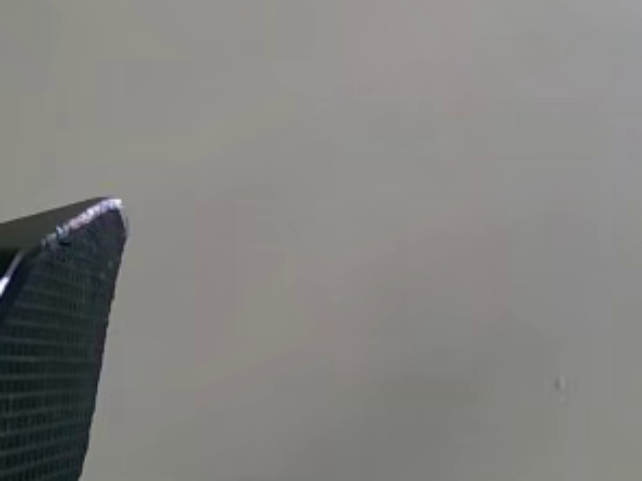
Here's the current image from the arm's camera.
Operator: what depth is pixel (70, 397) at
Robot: Somewhere near 8 cm.
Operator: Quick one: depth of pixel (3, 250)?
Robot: The camera is 8 cm from pixel (3, 250).
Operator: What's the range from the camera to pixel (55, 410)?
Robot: Its depth is about 8 cm.
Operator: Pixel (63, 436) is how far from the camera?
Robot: 8 cm or so.
